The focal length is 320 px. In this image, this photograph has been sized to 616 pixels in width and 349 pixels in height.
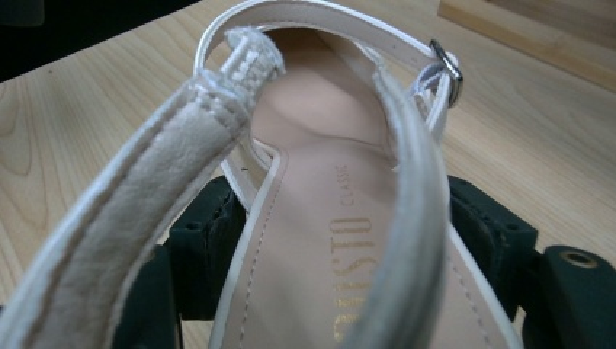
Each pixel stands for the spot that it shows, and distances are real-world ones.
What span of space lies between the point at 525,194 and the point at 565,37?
0.121m

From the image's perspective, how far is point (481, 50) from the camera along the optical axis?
0.199 metres

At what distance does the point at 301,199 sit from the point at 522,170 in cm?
11.8

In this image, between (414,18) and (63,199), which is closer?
(63,199)

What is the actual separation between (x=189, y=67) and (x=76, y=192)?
0.338 ft

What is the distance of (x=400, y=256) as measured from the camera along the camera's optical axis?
68mm

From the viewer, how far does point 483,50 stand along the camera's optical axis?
0.199 m

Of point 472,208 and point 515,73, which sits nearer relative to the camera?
point 472,208

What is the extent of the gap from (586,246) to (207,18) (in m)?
0.269

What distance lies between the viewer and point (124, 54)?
22.1 centimetres

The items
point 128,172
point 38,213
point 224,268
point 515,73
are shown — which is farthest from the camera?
point 515,73

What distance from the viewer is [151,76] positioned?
204 mm

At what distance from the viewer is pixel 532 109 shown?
16.7 centimetres

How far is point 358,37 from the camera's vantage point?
12.9 centimetres

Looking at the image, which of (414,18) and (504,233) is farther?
(414,18)

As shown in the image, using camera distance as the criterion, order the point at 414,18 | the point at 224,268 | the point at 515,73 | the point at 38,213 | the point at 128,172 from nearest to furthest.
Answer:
the point at 128,172 < the point at 224,268 < the point at 38,213 < the point at 515,73 < the point at 414,18

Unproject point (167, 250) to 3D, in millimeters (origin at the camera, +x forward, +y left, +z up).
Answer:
(67, 30, -16)

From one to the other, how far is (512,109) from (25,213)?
248 mm

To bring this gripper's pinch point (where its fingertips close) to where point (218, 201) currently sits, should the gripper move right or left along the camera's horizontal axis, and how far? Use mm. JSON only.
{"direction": "left", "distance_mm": 32}

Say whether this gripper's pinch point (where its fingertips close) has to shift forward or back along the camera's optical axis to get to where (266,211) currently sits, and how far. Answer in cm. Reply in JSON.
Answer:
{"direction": "back", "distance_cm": 3.1}

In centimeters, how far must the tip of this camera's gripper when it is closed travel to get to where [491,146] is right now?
9.5

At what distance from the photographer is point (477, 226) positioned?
0.254 ft

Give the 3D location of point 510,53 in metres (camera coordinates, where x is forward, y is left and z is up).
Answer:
(0.196, -0.128, 0.077)

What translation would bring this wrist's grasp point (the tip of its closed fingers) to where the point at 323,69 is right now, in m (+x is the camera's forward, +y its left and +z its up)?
(0.028, 0.002, 0.055)

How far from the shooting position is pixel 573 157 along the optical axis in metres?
0.147

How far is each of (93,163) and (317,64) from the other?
0.412 feet

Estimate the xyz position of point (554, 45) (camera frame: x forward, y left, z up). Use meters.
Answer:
(0.184, -0.146, 0.076)
